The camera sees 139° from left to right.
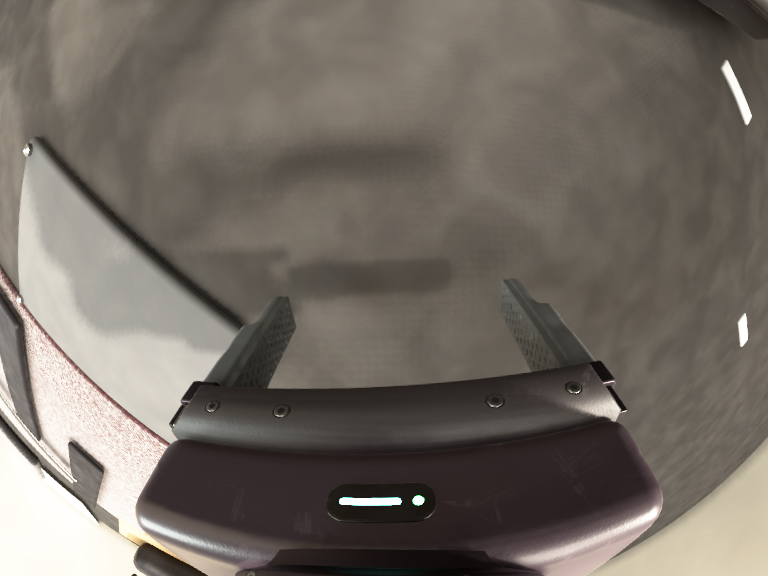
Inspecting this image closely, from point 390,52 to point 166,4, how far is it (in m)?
0.164

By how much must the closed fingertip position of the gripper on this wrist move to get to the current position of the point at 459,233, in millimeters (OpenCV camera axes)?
(38, -40, 16)

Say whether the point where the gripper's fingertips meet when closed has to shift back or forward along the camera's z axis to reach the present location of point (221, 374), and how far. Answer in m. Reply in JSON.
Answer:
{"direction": "back", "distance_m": 0.060}

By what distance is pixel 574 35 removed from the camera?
122 mm

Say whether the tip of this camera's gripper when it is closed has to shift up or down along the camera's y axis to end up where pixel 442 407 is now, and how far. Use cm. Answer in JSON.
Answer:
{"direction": "down", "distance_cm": 1.8}

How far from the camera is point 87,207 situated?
6.39 inches

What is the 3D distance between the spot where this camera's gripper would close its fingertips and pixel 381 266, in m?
0.035

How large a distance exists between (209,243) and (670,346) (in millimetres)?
395

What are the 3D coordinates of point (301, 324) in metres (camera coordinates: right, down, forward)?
(-0.056, 0.025, 0.210)

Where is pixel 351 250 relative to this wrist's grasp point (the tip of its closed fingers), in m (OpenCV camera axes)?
(-0.025, -0.031, 0.023)

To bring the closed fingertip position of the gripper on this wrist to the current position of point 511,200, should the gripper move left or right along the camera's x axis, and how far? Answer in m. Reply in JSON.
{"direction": "right", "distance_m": 0.068}

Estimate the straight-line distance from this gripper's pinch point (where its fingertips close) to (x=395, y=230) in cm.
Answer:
4.5

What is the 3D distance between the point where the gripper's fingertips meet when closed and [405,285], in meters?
0.033

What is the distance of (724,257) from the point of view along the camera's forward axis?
0.169m

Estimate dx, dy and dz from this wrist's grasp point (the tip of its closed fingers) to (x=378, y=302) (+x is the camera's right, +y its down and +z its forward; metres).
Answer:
(-0.009, 0.000, 0.037)

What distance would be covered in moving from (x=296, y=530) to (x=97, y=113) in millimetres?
286

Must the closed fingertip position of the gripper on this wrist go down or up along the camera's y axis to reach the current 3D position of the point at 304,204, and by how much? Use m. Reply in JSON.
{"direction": "up", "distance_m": 0.057}

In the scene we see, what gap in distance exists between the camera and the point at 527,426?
0.058 meters

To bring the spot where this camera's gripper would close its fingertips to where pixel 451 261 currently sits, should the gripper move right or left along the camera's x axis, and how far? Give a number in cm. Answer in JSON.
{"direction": "right", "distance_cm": 3.5}

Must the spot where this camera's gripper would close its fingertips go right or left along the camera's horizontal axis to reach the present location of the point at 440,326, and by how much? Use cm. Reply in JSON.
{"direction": "right", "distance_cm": 3.1}
